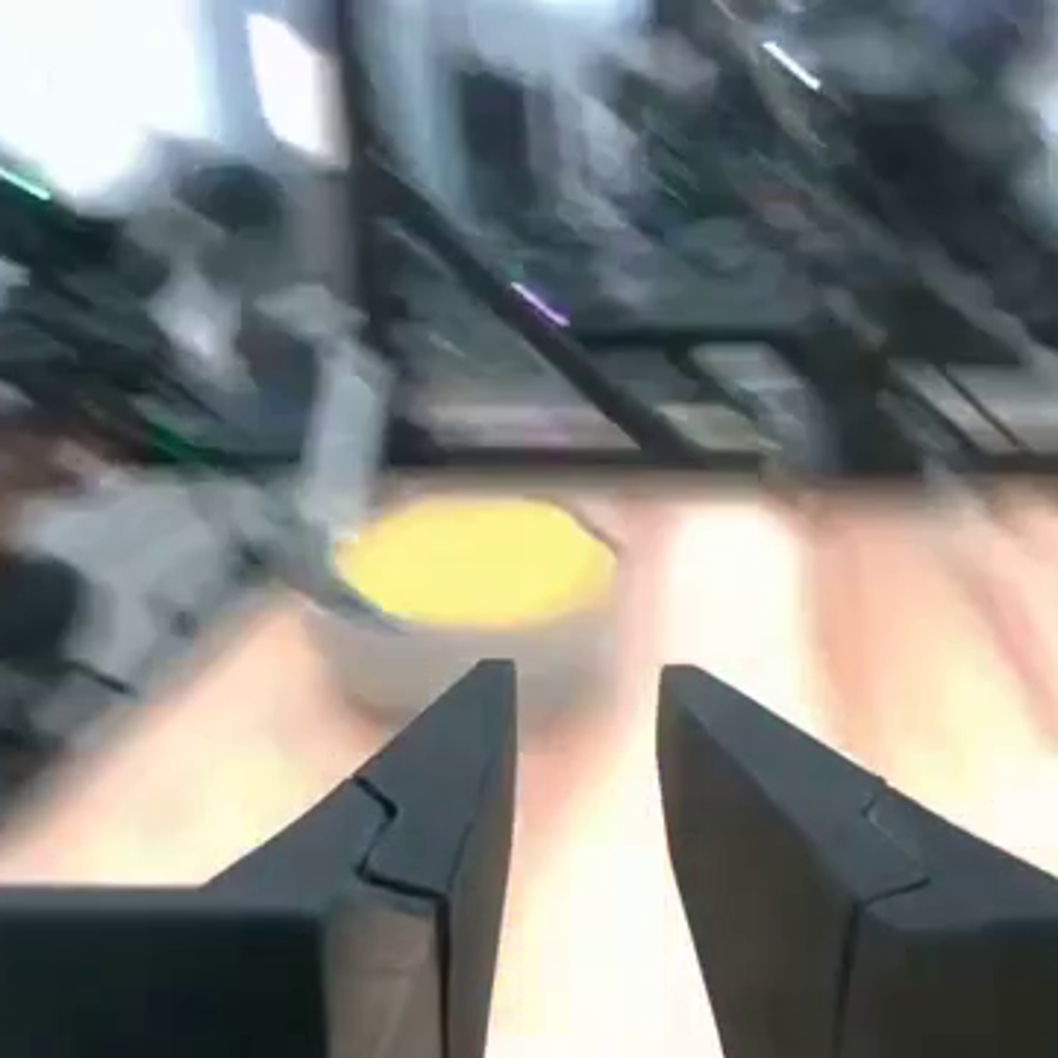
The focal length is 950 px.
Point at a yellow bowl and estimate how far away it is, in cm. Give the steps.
Position in the image: (480, 571)
Edges: (374, 608), (612, 608)
Apparent size = 612 − 374 = 238 px
Actual size ≈ 11.9 cm
Depth = focal length × actual size ÷ apparent size = 950 × 11.9 ÷ 238 = 47.5 cm
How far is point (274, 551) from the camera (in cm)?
68.0
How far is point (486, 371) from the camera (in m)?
0.777
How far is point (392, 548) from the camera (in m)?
0.513
